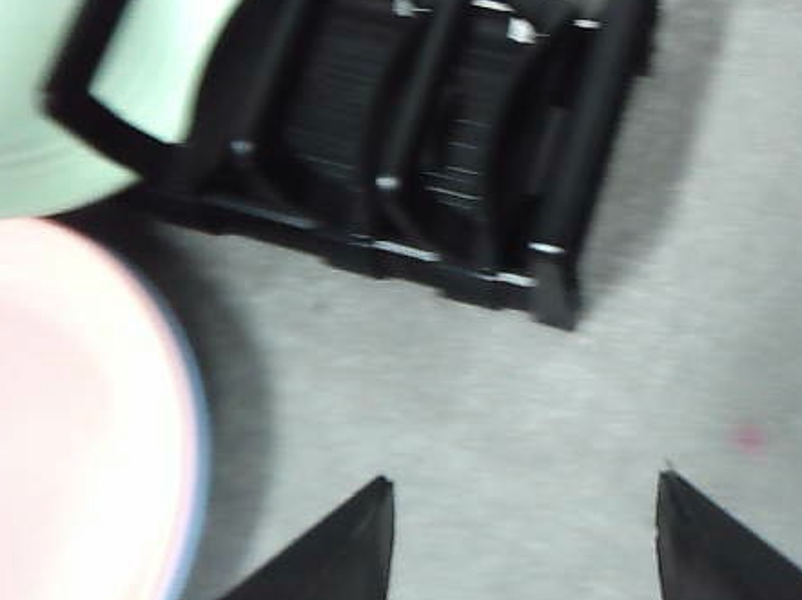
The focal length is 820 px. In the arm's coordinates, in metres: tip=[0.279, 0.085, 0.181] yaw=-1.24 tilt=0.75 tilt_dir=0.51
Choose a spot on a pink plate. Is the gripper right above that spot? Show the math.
Pink plate: pixel (35, 454)
Where the gripper would land: (598, 563)
Gap right in the image ≈ -0.200 m
Gap up in the image ≈ 0.038 m
Image right, in the arm's axes = (cos(yaw), sin(yaw)) = (cos(-1.24), sin(-1.24)) = (0.325, -0.946)
Image up, in the arm's axes = (-sin(yaw), cos(yaw)) = (0.946, 0.325)
Move = gap right × image right + gap up × image up = -0.200 × (0.325, -0.946) + 0.038 × (0.946, 0.325) = (-0.029, 0.202) m
New position = tip + move = (0.279, 0.085) + (-0.029, 0.202) = (0.250, 0.287) m
Length of the move = √((-0.029)² + 0.202²) = 0.204 m
Lined up (within 0.02 m)? 0.204 ≥ 0.02, so no
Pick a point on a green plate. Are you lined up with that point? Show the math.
Green plate: pixel (17, 53)
Where the gripper would land: (598, 563)
Gap right in the image ≈ -0.204 m
Gap up in the image ≈ 0.178 m
Image right, in the arm's axes = (cos(yaw), sin(yaw)) = (cos(-1.24), sin(-1.24)) = (0.325, -0.946)
Image up, in the arm's axes = (-sin(yaw), cos(yaw)) = (0.946, 0.325)
Move = gap right × image right + gap up × image up = -0.204 × (0.325, -0.946) + 0.178 × (0.946, 0.325) = (0.102, 0.251) m
New position = tip + move = (0.279, 0.085) + (0.102, 0.251) = (0.381, 0.336) m
Length of the move = √(0.102² + 0.251²) = 0.271 m
Lined up (within 0.02 m)? 0.271 ≥ 0.02, so no
